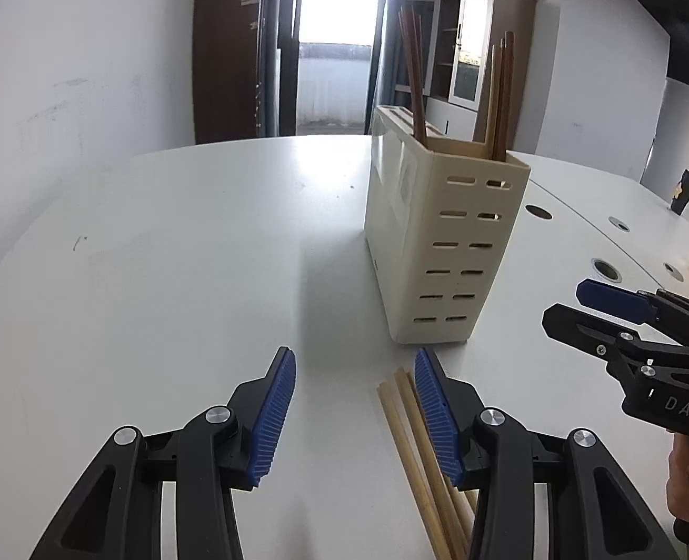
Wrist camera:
[request] Work out how far the cream slotted utensil holder near [447, 235] is from the white table near [165, 272]. No need to be exact.
[reply] 292 mm
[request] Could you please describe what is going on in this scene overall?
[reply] Two black gripper fingers with blue ribbed pads reach over a smooth tabletop where a few thin sticks are lying, and a second gripper is partly visible on the right. A slotted holder with more sticks in it stands just beyond them. In the background there are pale walls, a bright doorway and some cabinets.
[request] If you measured from the camera, would the white table near [165, 272] or the surface at [323, 452] be closer?
[reply] the surface at [323, 452]
[request] Please tell me the depth of the surface at [132, 191] as seen from the camera. No need to be exact.
[reply] 497 mm
[request] what depth is the cream slotted utensil holder near [447, 235] at
No need to be exact.
[reply] 193 mm
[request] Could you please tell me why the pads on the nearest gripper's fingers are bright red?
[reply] The pads on those fingers are actually blue, not red.
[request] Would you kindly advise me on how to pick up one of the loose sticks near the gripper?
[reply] Close the fingers gently across the stick's narrow width near its middle, taking care not to catch the sticks beside it.
